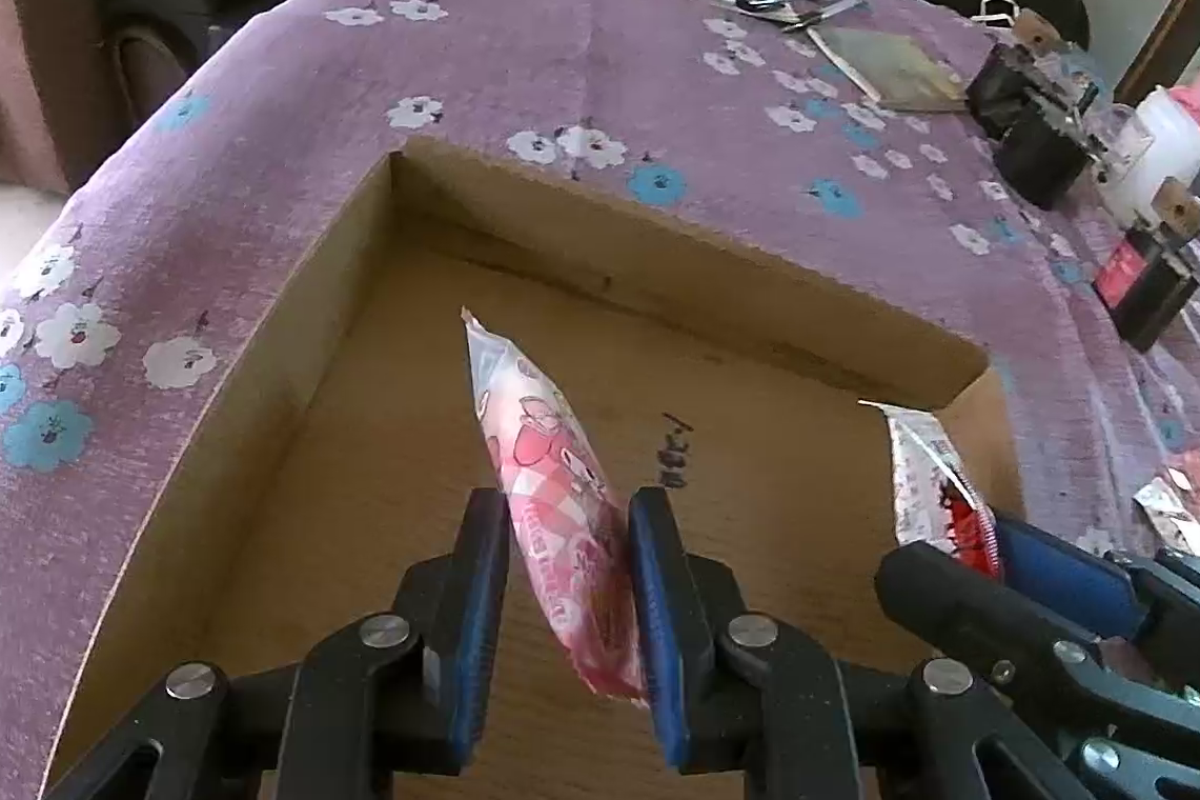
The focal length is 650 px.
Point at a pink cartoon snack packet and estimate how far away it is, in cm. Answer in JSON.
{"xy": [546, 481], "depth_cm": 10.8}
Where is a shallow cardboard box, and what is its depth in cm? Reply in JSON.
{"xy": [683, 239], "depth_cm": 17.6}
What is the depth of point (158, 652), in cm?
10.3
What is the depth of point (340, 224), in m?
0.154
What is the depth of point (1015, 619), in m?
0.088
